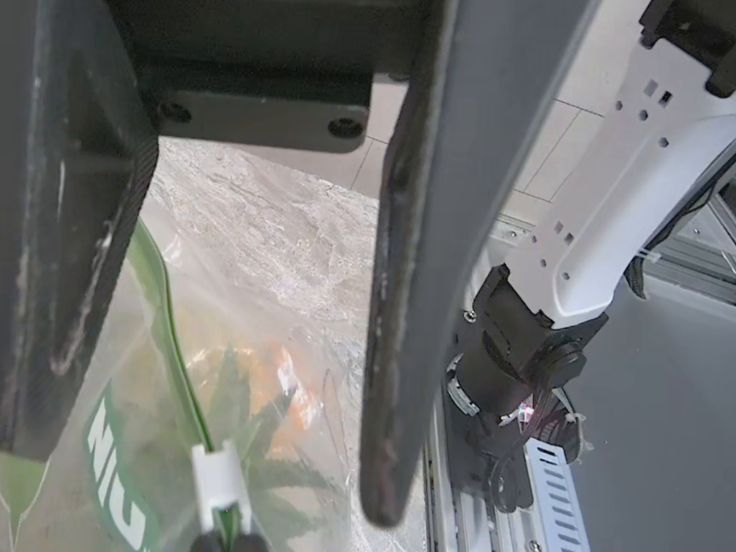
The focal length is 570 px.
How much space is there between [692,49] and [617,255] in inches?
5.31

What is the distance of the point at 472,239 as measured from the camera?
3.25 inches

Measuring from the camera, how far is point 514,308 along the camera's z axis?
49.1 centimetres

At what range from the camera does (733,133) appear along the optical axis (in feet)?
1.194

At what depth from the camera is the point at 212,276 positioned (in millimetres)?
542

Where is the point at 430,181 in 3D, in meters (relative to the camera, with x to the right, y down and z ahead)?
(0.008, -0.012, 0.080)

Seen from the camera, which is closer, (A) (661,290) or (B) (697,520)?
(B) (697,520)

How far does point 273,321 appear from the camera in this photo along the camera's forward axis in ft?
1.756

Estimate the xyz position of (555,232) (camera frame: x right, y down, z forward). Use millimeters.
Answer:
(127, -30, 448)

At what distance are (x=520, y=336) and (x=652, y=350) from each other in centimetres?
34.6

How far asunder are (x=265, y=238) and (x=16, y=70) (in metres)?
0.541

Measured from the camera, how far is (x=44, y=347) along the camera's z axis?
3.46 inches

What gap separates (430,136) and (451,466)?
47.5 centimetres

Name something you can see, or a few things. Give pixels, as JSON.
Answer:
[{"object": "clear zip-top bag", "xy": [141, 543]}, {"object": "white slider", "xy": [220, 479]}]

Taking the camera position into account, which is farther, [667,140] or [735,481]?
[735,481]

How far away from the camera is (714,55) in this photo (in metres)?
0.342

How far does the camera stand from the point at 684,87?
1.166 ft

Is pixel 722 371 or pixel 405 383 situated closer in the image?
pixel 405 383
